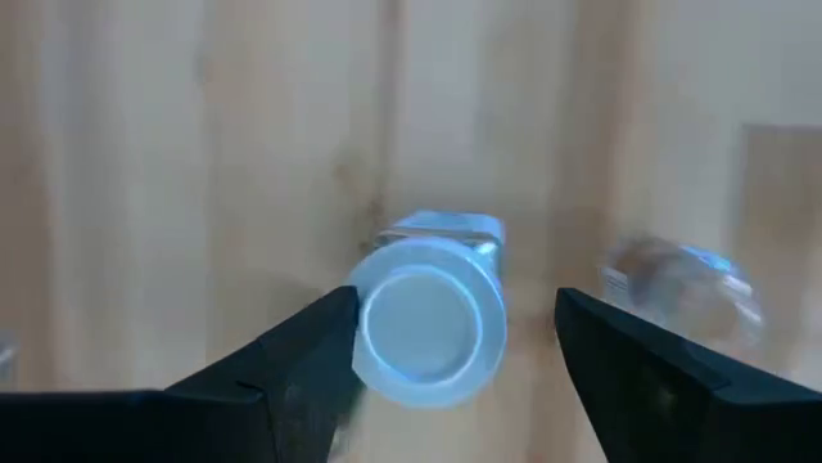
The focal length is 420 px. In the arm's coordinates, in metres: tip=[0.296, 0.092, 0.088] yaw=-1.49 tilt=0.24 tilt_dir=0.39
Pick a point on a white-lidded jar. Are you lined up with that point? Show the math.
White-lidded jar: at (430, 322)
Where the gripper would land: (458, 303)
Error right in the image ≈ -0.007 m
Error up in the image ≈ -0.002 m
Image right, in the arm's axes = (cos(yaw), sin(yaw)) = (cos(-1.49), sin(-1.49)) = (0.081, -0.997)
Image up, in the arm's axes = (-sin(yaw), cos(yaw)) = (0.997, 0.081)
Move = error right × image right + error up × image up = -0.007 × (0.081, -0.997) + (-0.002) × (0.997, 0.081) = (-0.003, 0.007) m
Target = tip + move = (0.296, 0.092) + (-0.003, 0.007) = (0.293, 0.099) m
Distance to move = √((-0.003)² + 0.007²) = 0.008 m
Lined up (within 0.02 m)? 0.008 < 0.02, so yes
